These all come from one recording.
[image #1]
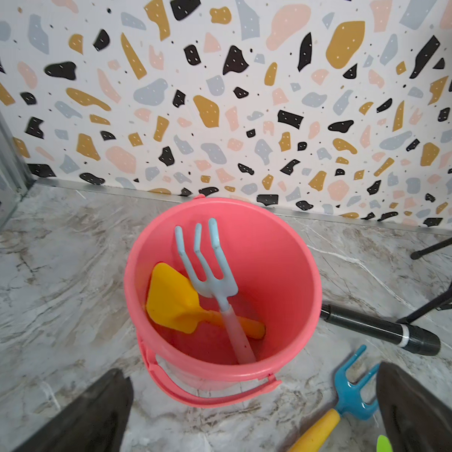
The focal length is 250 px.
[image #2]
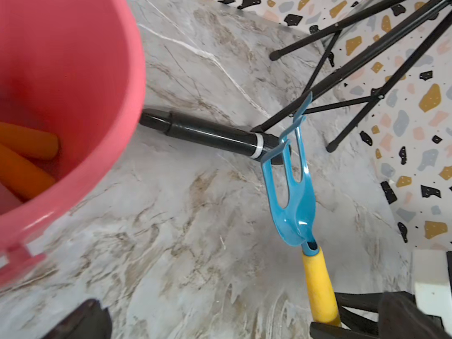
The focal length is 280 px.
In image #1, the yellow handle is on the right.
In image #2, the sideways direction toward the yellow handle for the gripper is right.
